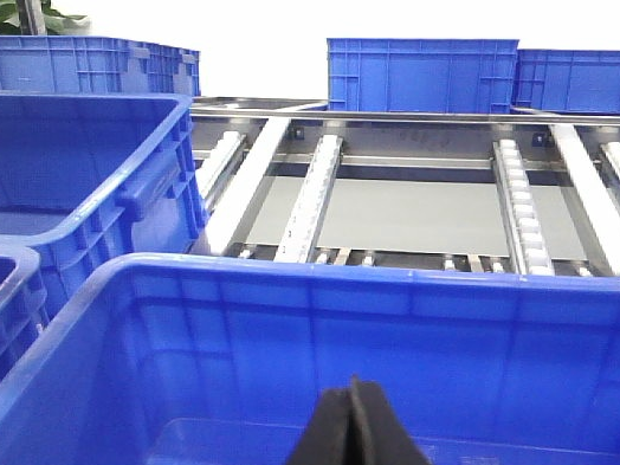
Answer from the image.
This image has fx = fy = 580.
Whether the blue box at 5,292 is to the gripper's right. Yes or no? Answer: No
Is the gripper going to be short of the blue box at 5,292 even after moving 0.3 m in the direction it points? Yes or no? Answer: No
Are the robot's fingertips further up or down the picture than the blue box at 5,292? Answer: Down
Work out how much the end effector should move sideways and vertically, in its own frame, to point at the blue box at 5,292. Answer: 0.220 m left, 0.076 m down
